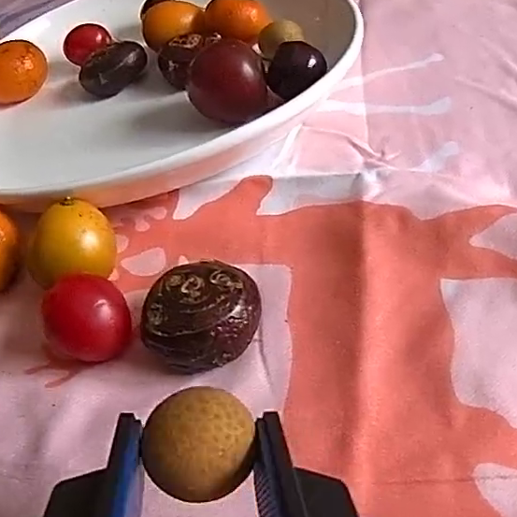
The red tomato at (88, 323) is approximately 3.1 cm in width.
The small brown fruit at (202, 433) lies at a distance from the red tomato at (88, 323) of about 9.3 cm.
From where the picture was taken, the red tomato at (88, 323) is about 19.3 cm away.
